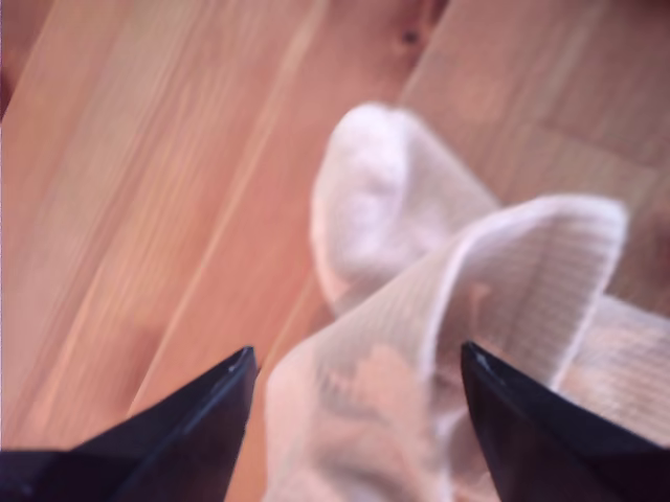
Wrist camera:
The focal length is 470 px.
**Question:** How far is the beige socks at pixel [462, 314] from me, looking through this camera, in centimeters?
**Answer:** About 14.8 centimeters.

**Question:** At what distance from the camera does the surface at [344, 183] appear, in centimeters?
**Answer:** 16.5 centimeters from the camera.

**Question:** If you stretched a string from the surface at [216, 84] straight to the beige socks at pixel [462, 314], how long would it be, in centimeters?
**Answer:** Around 14.9 centimeters, point to point.

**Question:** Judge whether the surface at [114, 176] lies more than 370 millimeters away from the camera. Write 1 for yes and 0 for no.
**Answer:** 0

